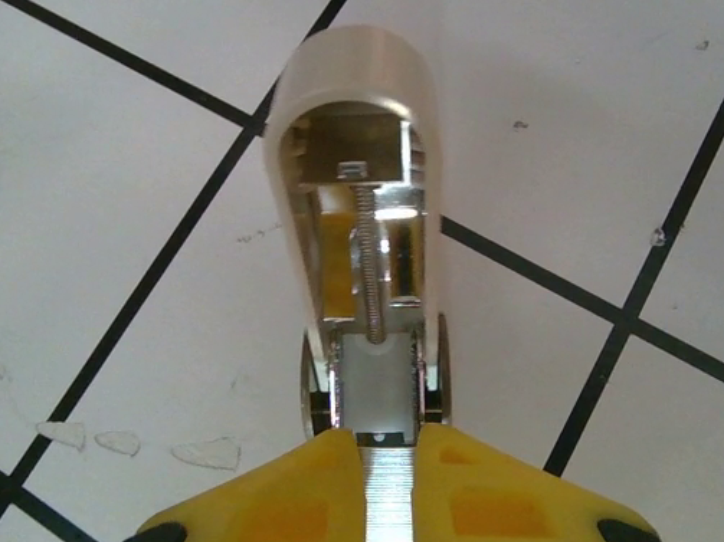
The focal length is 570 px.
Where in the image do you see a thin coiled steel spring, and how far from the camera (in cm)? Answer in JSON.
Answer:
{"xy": [373, 253], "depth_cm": 8.4}

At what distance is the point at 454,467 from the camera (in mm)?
77

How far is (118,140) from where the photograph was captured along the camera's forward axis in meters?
0.14

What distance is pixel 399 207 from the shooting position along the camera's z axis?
3.01 inches

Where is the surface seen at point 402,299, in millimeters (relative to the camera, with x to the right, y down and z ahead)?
(7, 5, 93)

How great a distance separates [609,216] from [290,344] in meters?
0.08

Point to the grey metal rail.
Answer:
(389, 513)

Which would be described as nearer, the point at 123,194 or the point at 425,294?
the point at 425,294

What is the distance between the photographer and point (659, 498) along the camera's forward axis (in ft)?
0.38

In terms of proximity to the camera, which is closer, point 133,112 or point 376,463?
point 376,463

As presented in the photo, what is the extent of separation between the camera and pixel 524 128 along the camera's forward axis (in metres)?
0.14

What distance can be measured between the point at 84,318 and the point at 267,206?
0.05 meters

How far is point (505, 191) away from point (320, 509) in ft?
0.29

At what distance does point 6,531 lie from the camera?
0.13 meters

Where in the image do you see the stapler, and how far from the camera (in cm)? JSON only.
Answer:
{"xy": [354, 89], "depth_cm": 5.9}

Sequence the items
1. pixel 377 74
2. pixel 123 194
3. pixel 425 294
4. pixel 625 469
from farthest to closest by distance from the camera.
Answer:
pixel 123 194 → pixel 625 469 → pixel 425 294 → pixel 377 74

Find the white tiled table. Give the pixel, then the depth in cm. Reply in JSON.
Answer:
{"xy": [664, 61], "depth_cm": 13.7}

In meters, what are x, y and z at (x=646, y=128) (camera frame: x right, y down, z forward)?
(0.069, -0.034, 0.134)

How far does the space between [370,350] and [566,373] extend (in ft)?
0.16

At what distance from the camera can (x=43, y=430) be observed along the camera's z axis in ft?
0.43

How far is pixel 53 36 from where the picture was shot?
154mm
